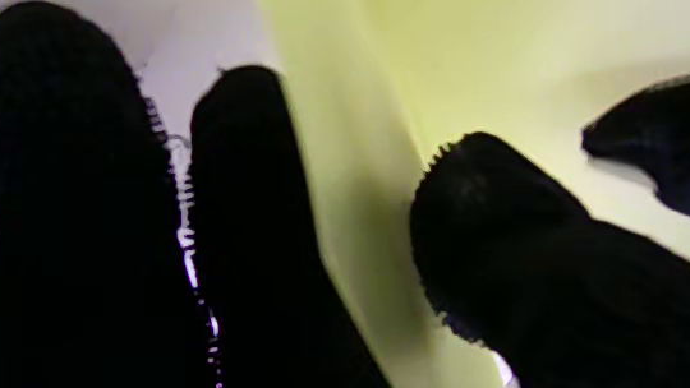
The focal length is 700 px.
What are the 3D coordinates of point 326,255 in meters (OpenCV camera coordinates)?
(-0.003, 0.009, 0.102)

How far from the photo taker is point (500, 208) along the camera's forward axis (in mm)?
86

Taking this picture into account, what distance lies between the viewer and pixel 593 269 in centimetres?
7.2

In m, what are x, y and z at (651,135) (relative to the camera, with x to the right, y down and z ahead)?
(0.053, -0.010, 0.122)

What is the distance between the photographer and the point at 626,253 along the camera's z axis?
0.07 m

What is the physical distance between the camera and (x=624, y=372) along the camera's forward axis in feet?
0.22

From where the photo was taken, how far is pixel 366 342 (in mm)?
101

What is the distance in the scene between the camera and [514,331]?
7.5 cm

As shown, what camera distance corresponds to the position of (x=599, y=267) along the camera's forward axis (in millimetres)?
72

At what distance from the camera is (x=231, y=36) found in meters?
0.14

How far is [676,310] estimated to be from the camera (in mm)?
67
